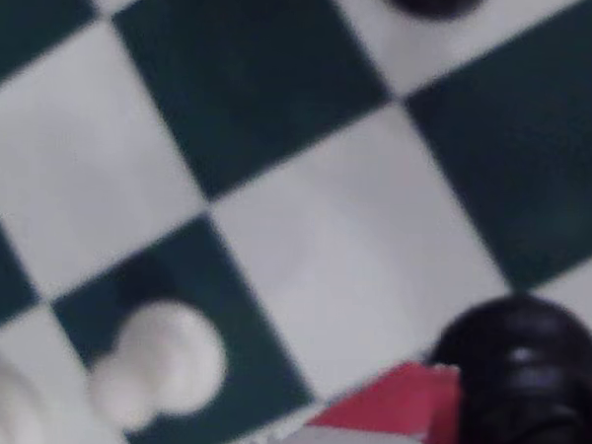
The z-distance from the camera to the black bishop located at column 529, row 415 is 11.6 centimetres.
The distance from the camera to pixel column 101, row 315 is 21.2 centimetres.
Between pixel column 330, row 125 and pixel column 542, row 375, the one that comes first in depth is pixel column 542, row 375.
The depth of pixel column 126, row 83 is 20.7 centimetres.
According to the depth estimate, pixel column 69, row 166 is 21.1 centimetres from the camera.
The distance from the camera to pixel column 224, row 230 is 20.5 centimetres.
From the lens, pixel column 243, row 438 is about 20.8 centimetres away.
